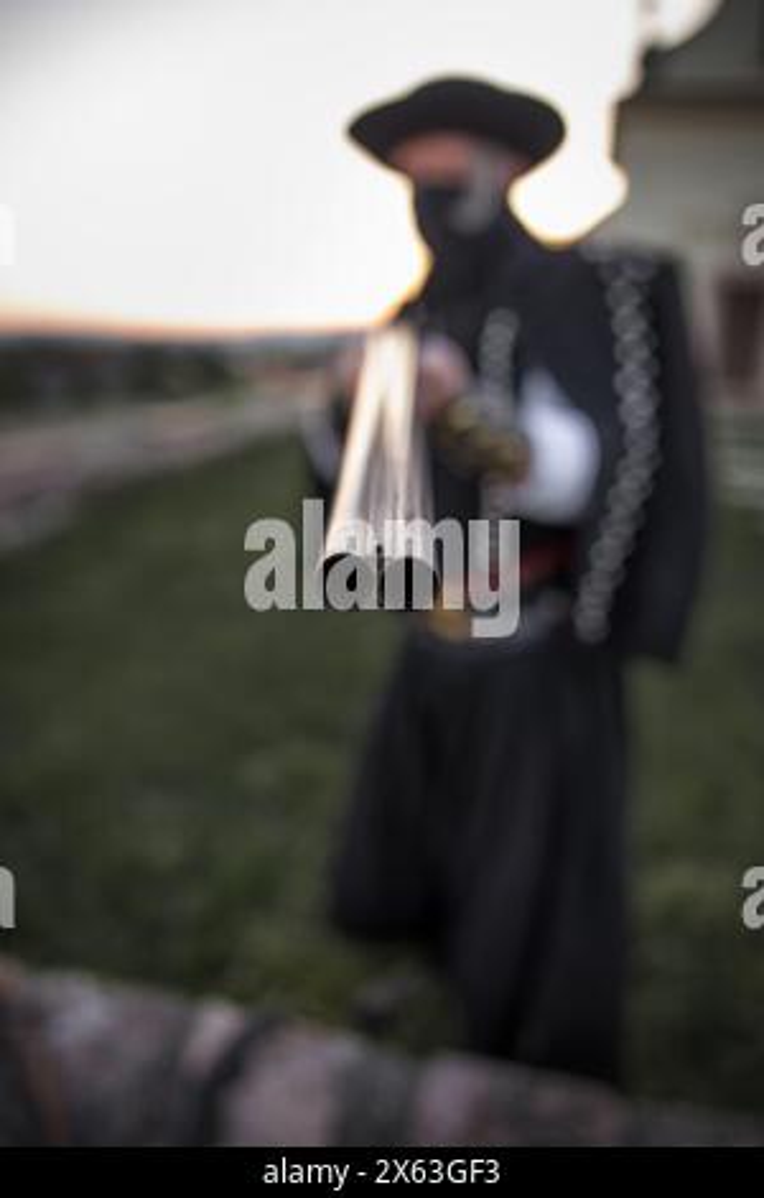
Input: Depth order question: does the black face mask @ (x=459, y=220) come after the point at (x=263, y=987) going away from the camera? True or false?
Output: False
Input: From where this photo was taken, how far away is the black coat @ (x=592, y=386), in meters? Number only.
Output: 3.17
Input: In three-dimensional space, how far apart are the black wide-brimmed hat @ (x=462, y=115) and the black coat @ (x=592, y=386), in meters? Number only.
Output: 0.62
